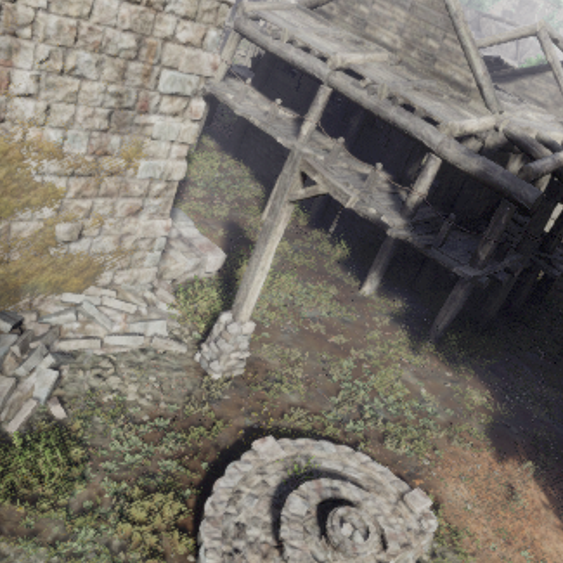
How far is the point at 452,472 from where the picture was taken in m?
10.7

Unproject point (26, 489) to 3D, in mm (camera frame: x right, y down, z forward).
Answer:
(-3504, 2904, 8077)

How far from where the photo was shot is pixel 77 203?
10055 millimetres

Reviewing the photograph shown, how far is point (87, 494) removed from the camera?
8.27m

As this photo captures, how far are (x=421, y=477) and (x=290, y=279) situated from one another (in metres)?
6.76

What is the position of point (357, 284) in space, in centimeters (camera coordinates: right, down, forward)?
(231, 10, 1618)

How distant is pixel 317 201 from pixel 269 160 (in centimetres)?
302

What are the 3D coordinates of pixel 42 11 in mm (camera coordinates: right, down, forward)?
(-3198, -3668, 7917)

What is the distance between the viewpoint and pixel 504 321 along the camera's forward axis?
1721cm

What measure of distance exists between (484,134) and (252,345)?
8.99 meters

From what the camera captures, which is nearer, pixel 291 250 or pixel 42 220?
pixel 42 220

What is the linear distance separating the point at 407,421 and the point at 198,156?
1326 cm

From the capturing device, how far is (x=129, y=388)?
10254 millimetres

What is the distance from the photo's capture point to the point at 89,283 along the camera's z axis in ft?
37.0

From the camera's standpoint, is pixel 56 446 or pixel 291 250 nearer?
pixel 56 446

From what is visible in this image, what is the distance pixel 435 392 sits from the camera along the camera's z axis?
12.9 meters

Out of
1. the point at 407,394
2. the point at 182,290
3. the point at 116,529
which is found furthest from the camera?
the point at 182,290

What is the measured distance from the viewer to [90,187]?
10043 millimetres

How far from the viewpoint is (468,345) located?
48.1ft

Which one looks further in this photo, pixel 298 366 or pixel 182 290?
pixel 182 290

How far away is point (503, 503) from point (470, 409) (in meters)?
2.59

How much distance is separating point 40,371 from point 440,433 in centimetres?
789

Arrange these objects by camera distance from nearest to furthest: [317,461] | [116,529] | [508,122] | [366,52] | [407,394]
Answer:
[116,529]
[317,461]
[407,394]
[508,122]
[366,52]
